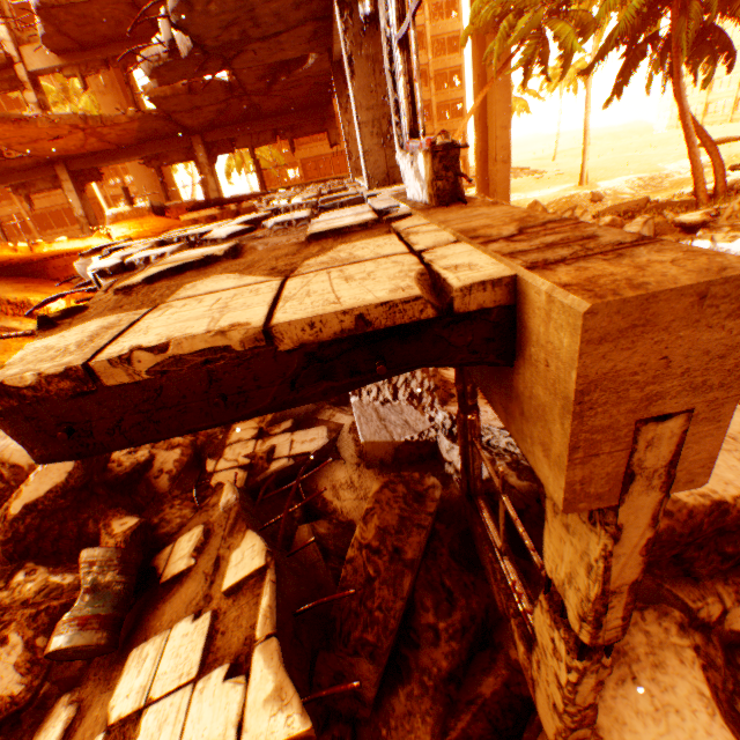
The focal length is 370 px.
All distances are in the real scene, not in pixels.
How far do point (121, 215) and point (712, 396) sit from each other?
39.7ft

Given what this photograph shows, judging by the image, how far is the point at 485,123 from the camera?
87.8 feet

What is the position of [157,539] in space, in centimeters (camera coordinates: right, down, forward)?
(-260, 208, 454)

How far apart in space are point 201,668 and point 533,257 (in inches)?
130

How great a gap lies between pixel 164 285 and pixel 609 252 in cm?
225

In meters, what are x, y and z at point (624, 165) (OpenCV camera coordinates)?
(24.68, -19.75, 35.81)

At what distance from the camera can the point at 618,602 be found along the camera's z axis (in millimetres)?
1423

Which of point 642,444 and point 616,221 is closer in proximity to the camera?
point 642,444

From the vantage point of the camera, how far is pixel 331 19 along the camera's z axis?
6258mm

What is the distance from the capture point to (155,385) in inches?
46.6

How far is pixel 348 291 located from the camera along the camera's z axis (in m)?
1.25

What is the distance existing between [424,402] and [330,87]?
39.6ft

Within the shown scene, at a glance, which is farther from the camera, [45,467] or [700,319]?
[45,467]

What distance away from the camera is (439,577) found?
355 cm

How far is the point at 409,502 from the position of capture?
3.27 metres

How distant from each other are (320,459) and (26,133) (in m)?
13.1

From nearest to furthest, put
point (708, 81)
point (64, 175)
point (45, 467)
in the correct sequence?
1. point (45, 467)
2. point (64, 175)
3. point (708, 81)

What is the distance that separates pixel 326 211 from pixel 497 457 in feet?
11.0

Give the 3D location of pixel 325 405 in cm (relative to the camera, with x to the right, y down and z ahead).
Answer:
(-74, 59, 618)

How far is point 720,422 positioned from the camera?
102 centimetres

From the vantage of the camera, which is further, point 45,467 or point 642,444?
point 45,467

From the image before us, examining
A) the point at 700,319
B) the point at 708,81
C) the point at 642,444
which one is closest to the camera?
the point at 700,319

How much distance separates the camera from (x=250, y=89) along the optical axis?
10758 millimetres
